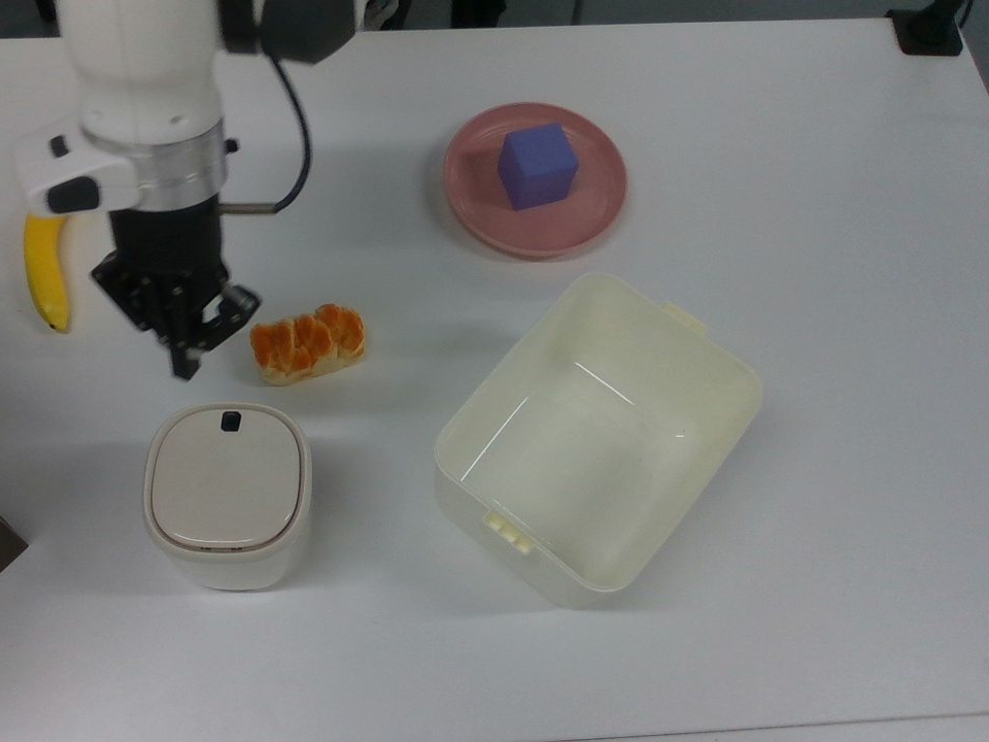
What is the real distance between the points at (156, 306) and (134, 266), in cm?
5.6
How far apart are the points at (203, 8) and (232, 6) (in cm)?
6.4
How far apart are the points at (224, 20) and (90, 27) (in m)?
0.105
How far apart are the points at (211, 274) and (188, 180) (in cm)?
8.7
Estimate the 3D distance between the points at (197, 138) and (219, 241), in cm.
9.6
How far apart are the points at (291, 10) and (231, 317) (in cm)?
20.6
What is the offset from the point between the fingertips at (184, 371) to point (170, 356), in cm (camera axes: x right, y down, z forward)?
-0.6, -1.2, -2.5
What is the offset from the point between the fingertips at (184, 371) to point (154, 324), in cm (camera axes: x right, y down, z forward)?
-1.4, -3.5, -4.5
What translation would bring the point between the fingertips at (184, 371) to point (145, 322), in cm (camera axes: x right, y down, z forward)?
-2.1, -3.7, -4.1
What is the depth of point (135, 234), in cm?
58.5
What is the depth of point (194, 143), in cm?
53.9
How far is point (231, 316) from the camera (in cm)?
64.1
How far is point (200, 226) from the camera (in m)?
0.590
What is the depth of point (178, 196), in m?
0.558
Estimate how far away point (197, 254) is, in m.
0.603
